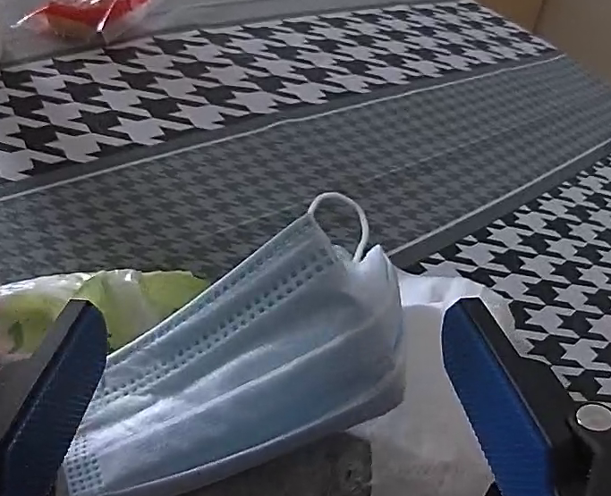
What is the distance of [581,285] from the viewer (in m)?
0.25

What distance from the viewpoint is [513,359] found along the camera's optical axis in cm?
9.3

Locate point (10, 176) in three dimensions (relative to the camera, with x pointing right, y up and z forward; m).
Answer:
(-0.142, 0.031, 0.237)

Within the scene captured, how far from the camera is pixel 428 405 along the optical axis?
0.477 feet

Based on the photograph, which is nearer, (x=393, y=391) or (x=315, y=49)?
(x=393, y=391)

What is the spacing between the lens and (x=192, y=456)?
11.6 cm

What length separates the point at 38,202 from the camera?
0.751 feet

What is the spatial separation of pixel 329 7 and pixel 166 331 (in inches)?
14.88

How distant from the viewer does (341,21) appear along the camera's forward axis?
0.42 m

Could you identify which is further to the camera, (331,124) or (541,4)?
(541,4)

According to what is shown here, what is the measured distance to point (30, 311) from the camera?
0.16 m

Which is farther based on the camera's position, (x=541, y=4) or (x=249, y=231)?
(x=541, y=4)

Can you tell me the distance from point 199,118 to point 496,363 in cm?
23.8

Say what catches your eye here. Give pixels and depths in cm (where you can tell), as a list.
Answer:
- green-white bag (55, 306)
- mask (260, 378): 11.7 cm

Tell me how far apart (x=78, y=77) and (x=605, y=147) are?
0.36 m

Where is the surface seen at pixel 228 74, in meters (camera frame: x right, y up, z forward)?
(-0.048, 0.108, 0.330)

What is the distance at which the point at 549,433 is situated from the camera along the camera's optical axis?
0.07 metres

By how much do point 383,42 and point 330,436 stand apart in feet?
1.14
